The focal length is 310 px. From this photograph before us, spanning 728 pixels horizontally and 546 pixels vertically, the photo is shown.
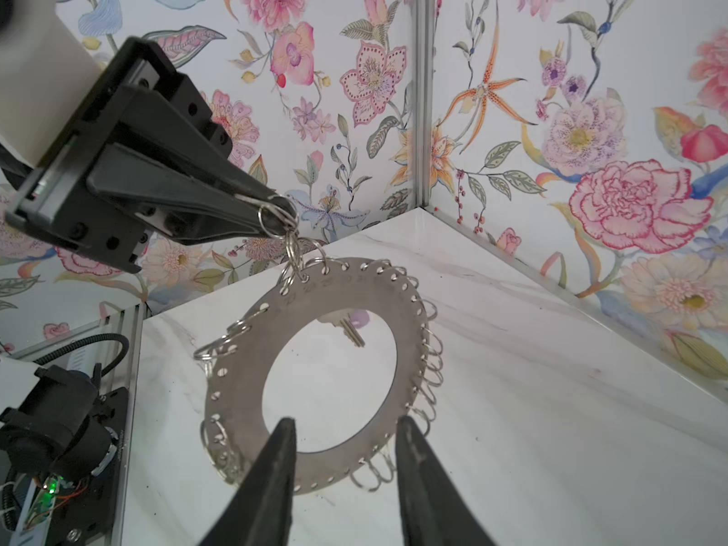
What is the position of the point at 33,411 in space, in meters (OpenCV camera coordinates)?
(-0.366, 0.144, 0.320)

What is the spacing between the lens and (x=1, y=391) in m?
0.300

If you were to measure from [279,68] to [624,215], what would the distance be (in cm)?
62.5

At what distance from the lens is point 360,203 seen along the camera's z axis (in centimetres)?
80.4

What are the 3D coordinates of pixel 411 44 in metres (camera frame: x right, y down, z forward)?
(0.102, -0.471, 0.660)

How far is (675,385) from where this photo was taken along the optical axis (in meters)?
0.437

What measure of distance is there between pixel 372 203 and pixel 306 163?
0.712ft

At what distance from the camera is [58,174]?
0.116 metres

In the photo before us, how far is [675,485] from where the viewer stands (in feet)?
1.177

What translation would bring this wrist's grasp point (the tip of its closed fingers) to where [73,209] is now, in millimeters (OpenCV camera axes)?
(-113, -71, 21)

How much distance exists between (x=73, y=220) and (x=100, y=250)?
0.070 ft

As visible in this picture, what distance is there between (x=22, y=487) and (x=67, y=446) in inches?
4.91

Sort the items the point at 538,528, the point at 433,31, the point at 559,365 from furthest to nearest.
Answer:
the point at 433,31 > the point at 559,365 > the point at 538,528

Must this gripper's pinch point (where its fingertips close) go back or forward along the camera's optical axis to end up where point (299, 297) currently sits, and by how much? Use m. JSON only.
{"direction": "forward", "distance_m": 0.052}

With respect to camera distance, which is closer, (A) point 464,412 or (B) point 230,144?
(B) point 230,144

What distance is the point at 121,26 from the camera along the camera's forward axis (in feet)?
1.398

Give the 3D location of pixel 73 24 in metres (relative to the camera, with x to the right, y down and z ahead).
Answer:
(-0.425, -0.340, 0.401)

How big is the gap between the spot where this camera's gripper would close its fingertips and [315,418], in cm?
37.3

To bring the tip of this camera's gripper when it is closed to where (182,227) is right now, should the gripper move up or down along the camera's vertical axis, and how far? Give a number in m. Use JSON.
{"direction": "up", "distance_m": 0.069}

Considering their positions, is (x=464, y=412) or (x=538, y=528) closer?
(x=538, y=528)

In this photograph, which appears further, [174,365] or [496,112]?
[496,112]

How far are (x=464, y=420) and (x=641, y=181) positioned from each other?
394mm

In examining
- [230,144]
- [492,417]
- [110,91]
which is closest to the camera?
[110,91]

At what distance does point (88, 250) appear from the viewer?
0.132m

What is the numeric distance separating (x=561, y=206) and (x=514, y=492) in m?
0.428

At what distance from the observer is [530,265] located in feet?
2.147

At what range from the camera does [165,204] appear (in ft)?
0.414
